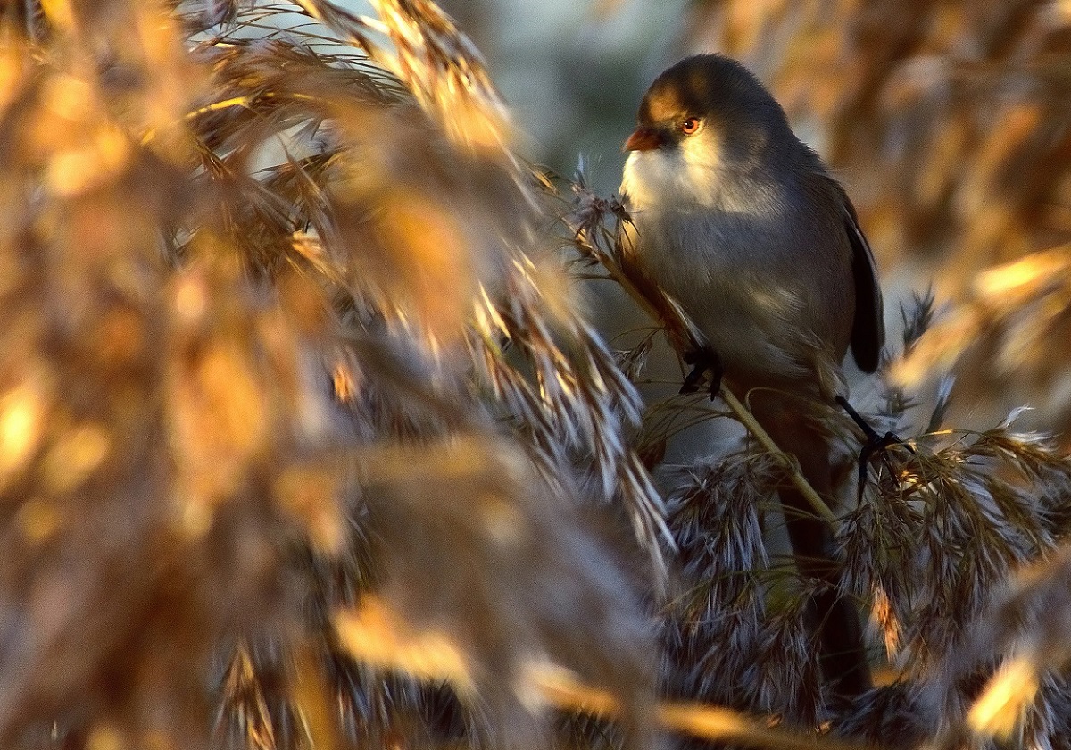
Checking: how far is the small bird perched located at x=760, y=285 from my camera right now in centimeters? A rough figure will do.
=> 43 centimetres
how long is the small bird perched located at x=760, y=285
Use centimeters. A rough figure will do.
=> 15 centimetres
